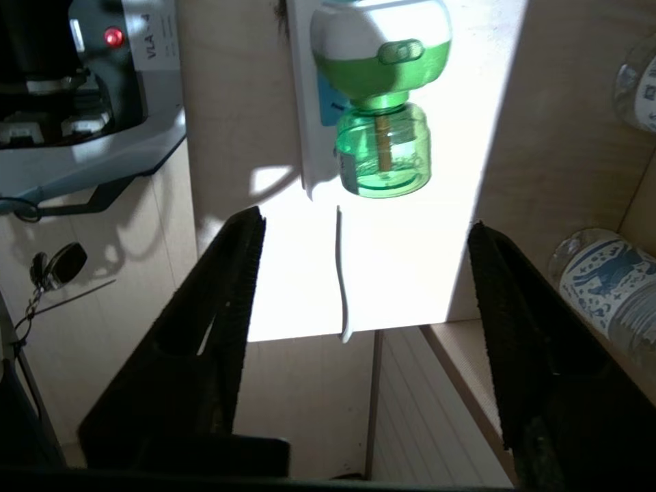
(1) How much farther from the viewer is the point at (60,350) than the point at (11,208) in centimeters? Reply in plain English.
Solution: Taking the point at (11,208) as the reference, the point at (60,350) is farther away by 45.7 centimeters.
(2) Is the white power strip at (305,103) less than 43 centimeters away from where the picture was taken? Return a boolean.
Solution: true
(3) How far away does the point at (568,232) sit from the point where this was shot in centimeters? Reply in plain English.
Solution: From the viewpoint of this photo, the point at (568,232) is 37.3 centimeters away.
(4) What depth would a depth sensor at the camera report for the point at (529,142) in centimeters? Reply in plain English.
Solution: From the viewpoint of this photo, the point at (529,142) is 32.0 centimeters away.
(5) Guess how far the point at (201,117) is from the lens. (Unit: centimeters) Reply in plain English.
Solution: Looking through the camera, the point at (201,117) is about 27.0 centimeters away.
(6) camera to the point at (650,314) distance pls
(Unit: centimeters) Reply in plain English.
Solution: From where the picture was taken, the point at (650,314) is about 29.8 centimeters away.
